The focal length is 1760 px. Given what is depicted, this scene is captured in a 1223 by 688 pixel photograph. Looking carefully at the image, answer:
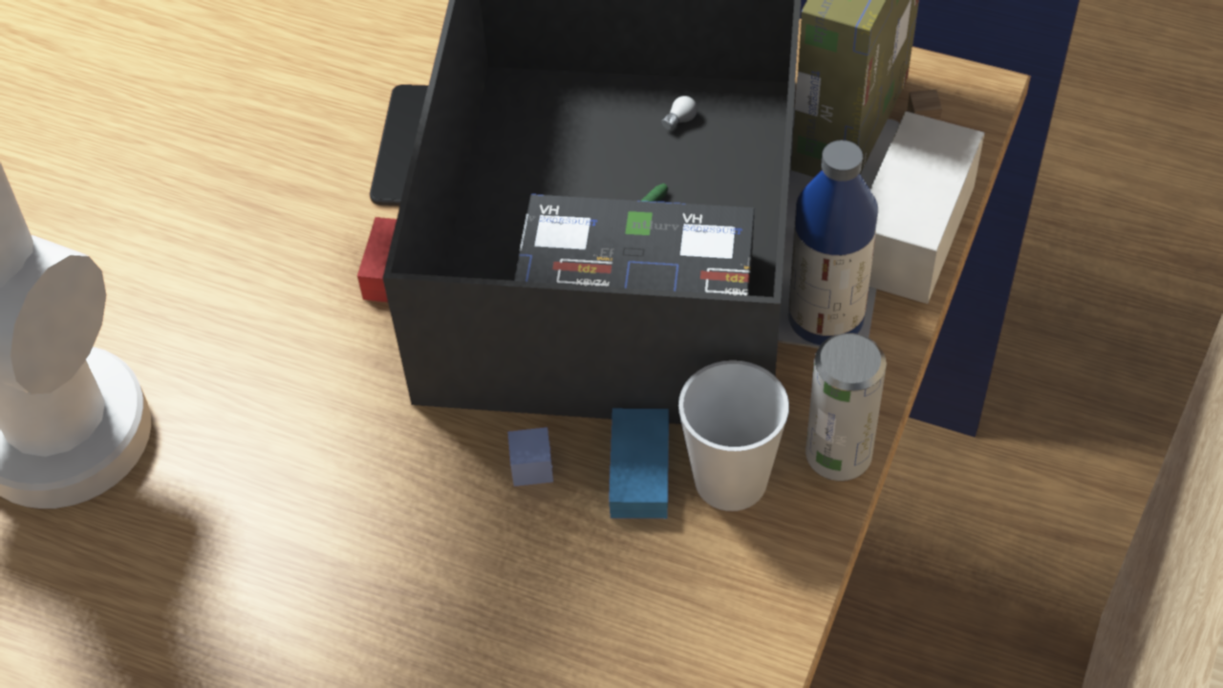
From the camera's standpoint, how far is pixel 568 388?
1.42 metres

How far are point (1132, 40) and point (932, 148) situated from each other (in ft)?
5.46

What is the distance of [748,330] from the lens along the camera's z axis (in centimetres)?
133.0

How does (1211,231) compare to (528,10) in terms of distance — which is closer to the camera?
(528,10)

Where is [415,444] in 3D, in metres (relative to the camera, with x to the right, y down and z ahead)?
(-0.161, 0.083, 1.440)

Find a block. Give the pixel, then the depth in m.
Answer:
(639,463), 1.392 m

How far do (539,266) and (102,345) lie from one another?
0.39 m

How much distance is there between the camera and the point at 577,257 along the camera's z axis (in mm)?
1467

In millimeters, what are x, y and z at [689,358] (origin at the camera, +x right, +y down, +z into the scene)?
(61, 12, 1368)

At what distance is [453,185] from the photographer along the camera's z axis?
1557 mm

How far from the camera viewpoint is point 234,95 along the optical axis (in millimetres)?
1687

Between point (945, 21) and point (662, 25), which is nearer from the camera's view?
point (662, 25)

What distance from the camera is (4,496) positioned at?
1416 millimetres

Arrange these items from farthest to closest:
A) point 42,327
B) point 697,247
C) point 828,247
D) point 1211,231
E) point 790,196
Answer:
point 1211,231
point 790,196
point 697,247
point 828,247
point 42,327

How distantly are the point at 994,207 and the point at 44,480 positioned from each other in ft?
4.04

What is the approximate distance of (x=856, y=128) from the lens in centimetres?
152.1

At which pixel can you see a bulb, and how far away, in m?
(680, 112), 1.623 m

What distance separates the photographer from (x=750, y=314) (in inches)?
51.74

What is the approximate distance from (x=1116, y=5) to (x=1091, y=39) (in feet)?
0.33
